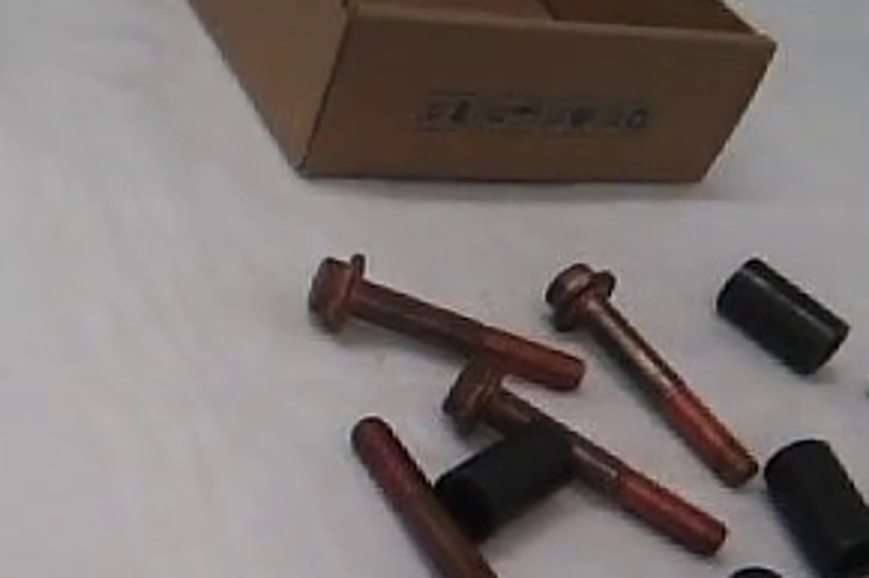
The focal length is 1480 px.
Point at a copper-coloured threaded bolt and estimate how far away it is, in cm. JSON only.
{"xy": [576, 294], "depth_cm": 40.9}
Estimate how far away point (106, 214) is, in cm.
41.7
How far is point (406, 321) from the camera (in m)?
0.391
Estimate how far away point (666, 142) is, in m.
0.475
